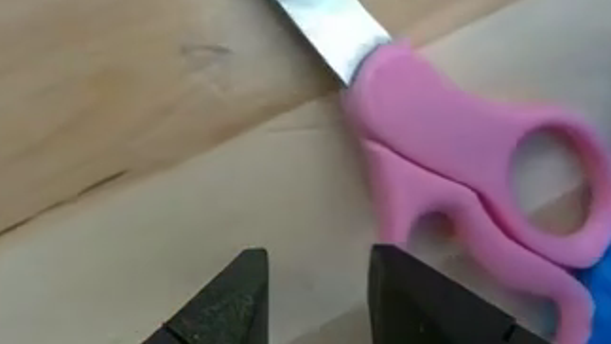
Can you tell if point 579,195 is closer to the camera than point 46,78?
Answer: no
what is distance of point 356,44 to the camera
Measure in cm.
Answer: Approximately 10.9 centimeters.
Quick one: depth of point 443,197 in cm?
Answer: Maybe 11.9 centimeters.
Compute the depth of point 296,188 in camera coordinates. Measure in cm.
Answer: Looks like 11.6 centimeters.
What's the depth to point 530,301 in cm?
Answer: Looks like 13.3 centimeters.
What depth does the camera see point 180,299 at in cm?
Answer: 11.6 centimeters, roughly.
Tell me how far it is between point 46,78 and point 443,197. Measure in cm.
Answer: Approximately 7.4 centimeters.
